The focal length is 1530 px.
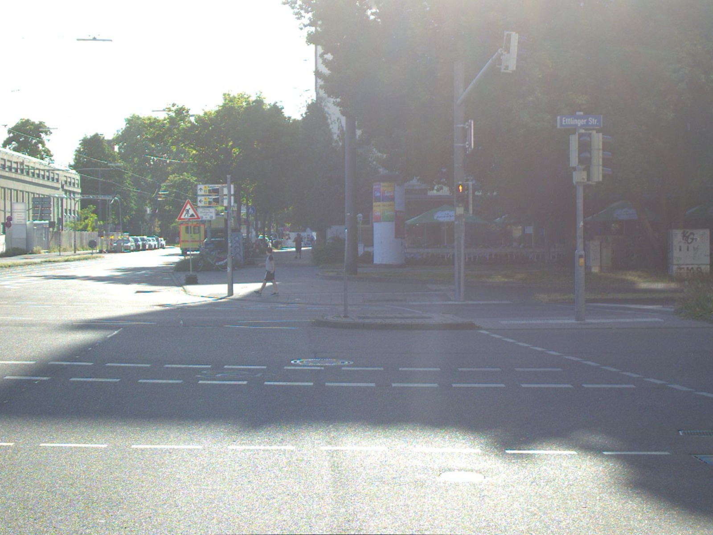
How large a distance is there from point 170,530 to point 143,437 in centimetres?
385

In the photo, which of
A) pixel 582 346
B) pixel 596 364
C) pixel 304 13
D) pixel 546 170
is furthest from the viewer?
pixel 304 13

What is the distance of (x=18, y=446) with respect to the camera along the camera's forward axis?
445 inches

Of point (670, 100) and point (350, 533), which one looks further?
point (670, 100)

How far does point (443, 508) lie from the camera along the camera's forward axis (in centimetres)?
905

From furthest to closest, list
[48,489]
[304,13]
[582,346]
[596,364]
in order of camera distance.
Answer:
[304,13]
[582,346]
[596,364]
[48,489]

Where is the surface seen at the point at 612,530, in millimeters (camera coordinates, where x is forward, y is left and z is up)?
(8656, -1446, -1476)

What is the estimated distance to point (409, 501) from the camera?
9.21 metres

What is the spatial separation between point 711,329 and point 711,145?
899 inches

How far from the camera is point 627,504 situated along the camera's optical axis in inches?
375

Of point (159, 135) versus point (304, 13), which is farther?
point (159, 135)

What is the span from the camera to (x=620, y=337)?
22.8 m

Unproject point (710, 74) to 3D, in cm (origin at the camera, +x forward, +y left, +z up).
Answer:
(4128, -952, 517)

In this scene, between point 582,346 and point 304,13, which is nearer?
point 582,346

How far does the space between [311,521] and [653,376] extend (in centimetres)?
972

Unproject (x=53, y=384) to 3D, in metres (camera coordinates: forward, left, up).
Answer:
(15.99, 3.18, -1.22)

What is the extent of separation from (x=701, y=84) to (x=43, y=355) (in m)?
27.9

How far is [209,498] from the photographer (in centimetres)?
933

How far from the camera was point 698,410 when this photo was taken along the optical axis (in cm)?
1450

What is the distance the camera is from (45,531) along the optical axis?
8.32 meters

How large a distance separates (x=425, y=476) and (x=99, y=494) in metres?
2.23

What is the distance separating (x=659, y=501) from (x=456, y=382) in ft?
24.2

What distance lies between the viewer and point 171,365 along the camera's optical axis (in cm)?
1833
